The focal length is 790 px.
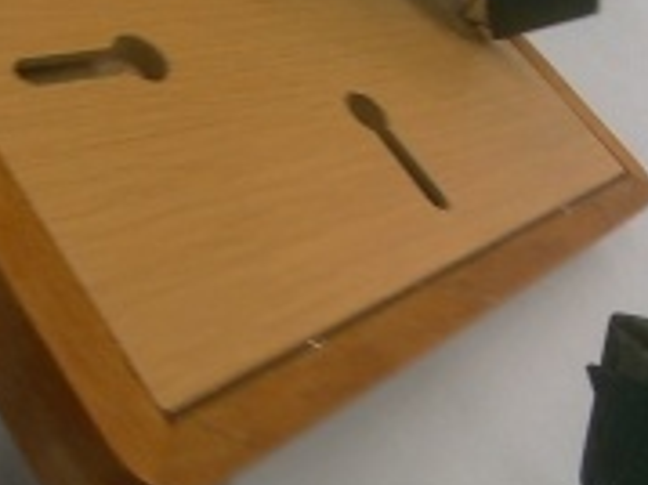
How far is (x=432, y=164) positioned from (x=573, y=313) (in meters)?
0.07

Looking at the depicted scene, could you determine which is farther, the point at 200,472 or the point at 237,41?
the point at 237,41

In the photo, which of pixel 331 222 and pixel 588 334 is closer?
pixel 331 222

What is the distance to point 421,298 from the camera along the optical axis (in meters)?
0.13

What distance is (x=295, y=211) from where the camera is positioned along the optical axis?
12.6 centimetres

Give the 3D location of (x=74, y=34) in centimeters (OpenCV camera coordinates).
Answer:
(-3.8, -3.1, 11.6)

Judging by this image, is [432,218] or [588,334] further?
[588,334]

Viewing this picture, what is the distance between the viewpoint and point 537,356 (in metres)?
0.19

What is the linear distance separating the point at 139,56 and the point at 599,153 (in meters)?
0.12

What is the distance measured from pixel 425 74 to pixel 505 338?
6.2 centimetres

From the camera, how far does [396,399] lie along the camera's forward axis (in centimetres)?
16.4

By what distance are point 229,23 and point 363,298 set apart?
0.06 metres

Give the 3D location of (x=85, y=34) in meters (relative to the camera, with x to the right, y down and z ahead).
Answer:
(-0.036, -0.032, 0.118)

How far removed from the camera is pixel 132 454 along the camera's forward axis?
8.5 centimetres

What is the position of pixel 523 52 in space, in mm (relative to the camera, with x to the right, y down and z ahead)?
(47, -46, 211)

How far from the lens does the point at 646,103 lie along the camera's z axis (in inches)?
10.91

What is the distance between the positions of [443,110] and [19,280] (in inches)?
4.21

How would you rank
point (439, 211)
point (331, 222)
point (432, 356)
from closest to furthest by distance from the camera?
point (331, 222), point (439, 211), point (432, 356)

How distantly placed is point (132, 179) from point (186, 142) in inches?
0.55

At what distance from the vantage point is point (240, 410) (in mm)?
98

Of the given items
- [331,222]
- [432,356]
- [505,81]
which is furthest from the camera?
[505,81]

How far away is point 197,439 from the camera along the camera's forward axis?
9.2 cm

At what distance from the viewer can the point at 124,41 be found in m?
0.12
